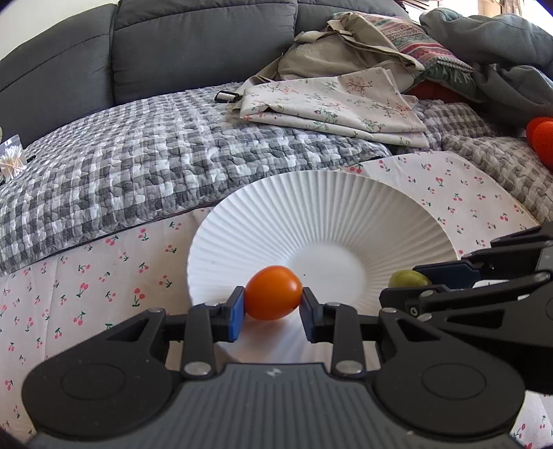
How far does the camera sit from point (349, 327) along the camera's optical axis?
0.272 feet

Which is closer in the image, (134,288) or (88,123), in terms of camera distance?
(134,288)

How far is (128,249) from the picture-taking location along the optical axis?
247mm

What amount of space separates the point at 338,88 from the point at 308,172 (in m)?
0.305

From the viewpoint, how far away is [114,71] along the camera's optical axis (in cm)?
55.9

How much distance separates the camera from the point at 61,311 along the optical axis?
0.622ft

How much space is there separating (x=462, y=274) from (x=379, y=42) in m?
0.599

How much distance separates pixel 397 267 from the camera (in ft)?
0.665

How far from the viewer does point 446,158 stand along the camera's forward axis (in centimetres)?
33.1

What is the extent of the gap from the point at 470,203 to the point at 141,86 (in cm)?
81.1

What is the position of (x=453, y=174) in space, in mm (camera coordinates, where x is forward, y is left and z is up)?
(311, -270, 87)

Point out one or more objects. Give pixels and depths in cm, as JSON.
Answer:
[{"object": "orange fruit", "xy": [273, 293], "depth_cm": 14.2}, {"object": "plate", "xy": [311, 207], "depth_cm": 25.2}]

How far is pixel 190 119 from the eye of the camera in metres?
0.375

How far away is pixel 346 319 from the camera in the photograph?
8.9 centimetres

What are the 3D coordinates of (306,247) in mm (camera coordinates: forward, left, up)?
(236, -31, -13)

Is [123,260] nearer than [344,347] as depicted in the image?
No

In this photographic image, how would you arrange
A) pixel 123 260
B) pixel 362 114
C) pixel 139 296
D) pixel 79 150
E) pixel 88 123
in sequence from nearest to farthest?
pixel 139 296 < pixel 123 260 < pixel 79 150 < pixel 362 114 < pixel 88 123

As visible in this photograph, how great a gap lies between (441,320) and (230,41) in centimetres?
78.4
